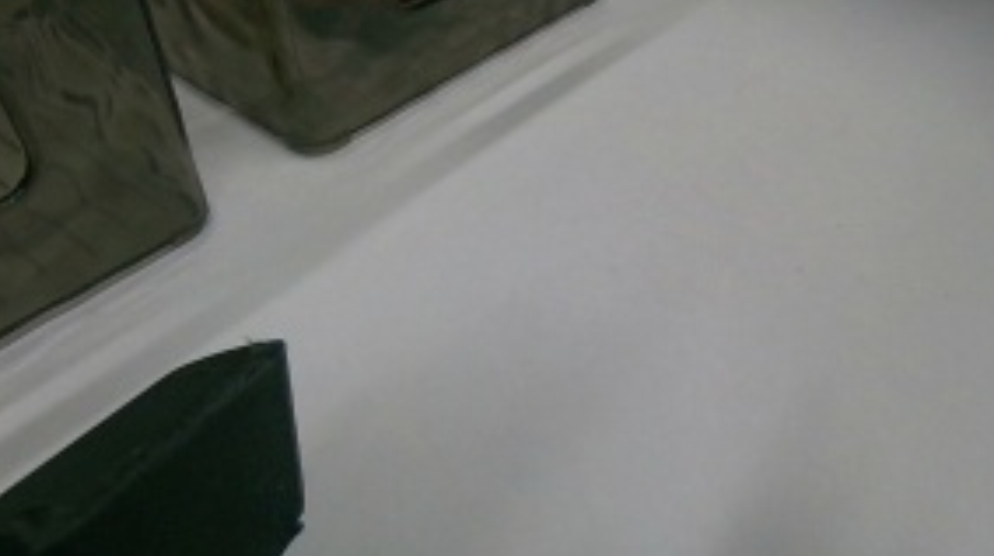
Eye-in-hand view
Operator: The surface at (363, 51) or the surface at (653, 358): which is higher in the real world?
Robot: the surface at (363, 51)
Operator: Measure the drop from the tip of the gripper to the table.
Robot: 0.054m
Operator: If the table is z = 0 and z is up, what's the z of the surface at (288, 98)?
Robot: 0.019m
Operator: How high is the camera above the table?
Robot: 0.140m
